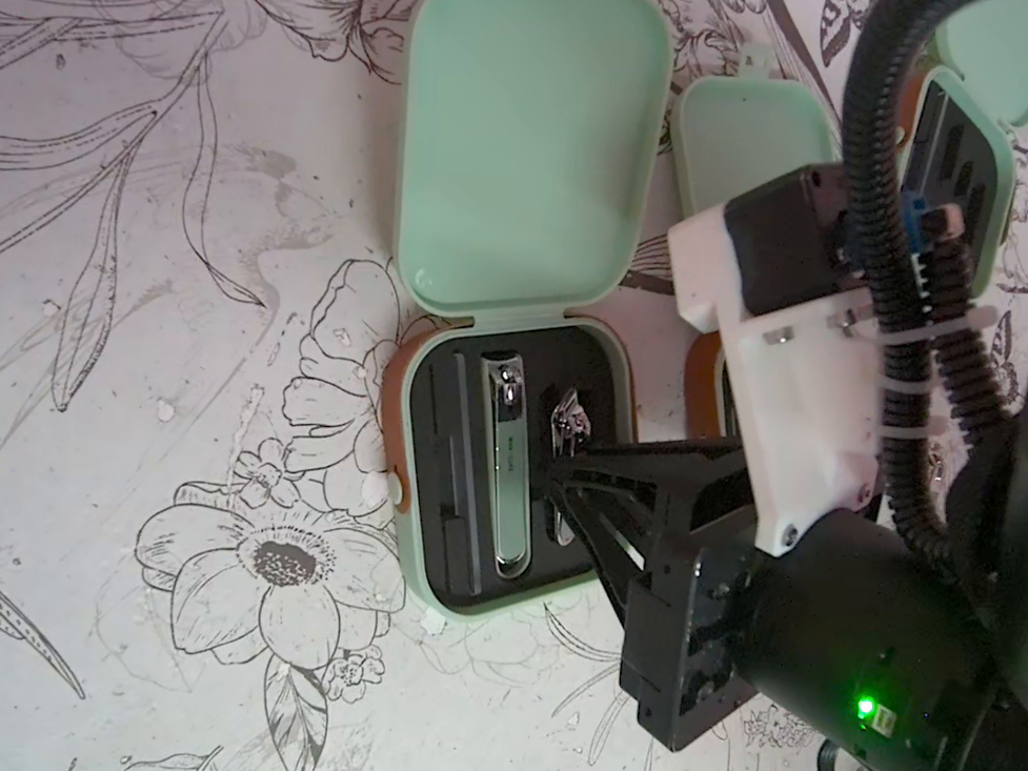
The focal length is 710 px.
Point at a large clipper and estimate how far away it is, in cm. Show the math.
Location: (509, 471)
Endpoints: (505, 358), (511, 574)
Size in pixels = sqrt((511 - 505)^2 + (574 - 358)^2) = 216 px
Physical size ≈ 8.2 cm
Distance from the camera = focal length * physical size / size in pixels = 710 * 8.2 / 216 = 27.0 cm
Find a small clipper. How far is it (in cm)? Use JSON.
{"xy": [569, 429], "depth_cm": 30.0}
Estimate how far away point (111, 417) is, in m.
0.232
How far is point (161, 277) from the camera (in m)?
0.237
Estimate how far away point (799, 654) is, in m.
0.189
